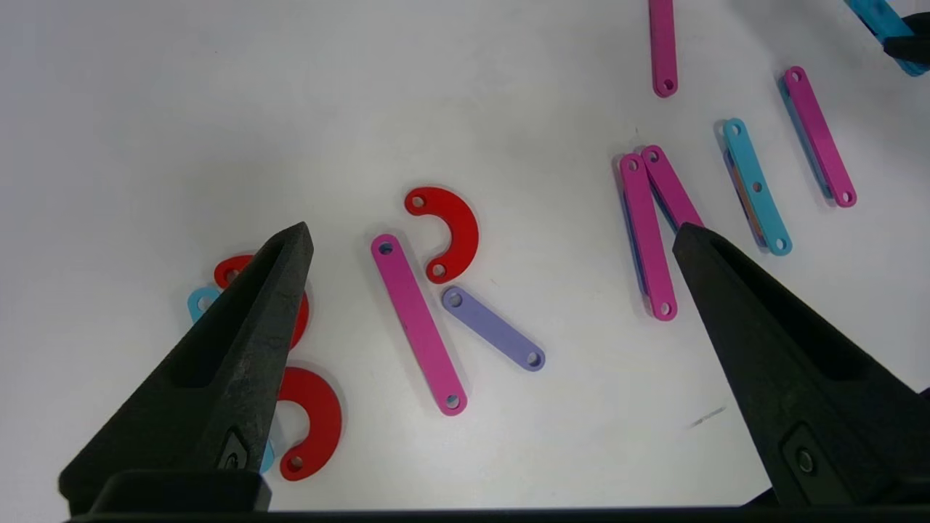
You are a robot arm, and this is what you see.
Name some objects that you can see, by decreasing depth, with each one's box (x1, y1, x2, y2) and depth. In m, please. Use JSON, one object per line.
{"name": "purple flat bar", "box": [783, 66, 857, 208], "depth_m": 0.397}
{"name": "purple flat bar", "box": [649, 0, 679, 98], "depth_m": 0.381}
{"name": "purple flat bar", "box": [641, 145, 703, 228], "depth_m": 0.365}
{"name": "purple flat bar", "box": [618, 154, 677, 321], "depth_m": 0.356}
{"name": "red curved piece", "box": [405, 187, 479, 284], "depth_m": 0.335}
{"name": "purple flat bar", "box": [442, 286, 545, 371], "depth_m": 0.331}
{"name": "purple flat bar", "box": [371, 235, 467, 416], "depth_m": 0.316}
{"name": "red curved piece", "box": [278, 367, 341, 481], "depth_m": 0.302}
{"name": "red curved piece", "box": [214, 255, 310, 349], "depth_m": 0.299}

